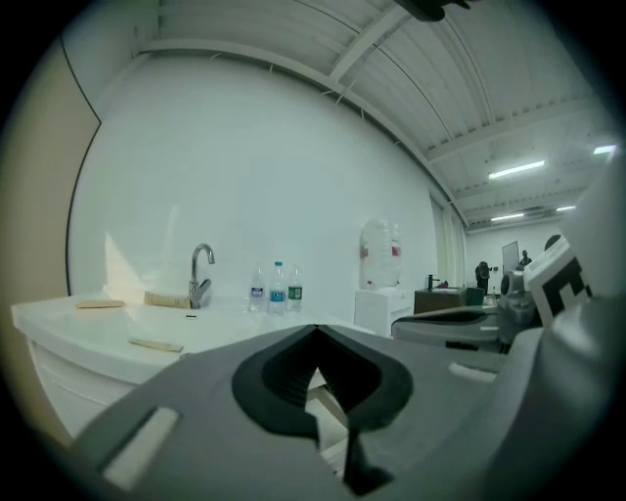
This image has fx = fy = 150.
- real distance the spot at (362, 167) to the spot at (376, 225): 60.2 cm
- pixel of the bare white wall: (275, 165)
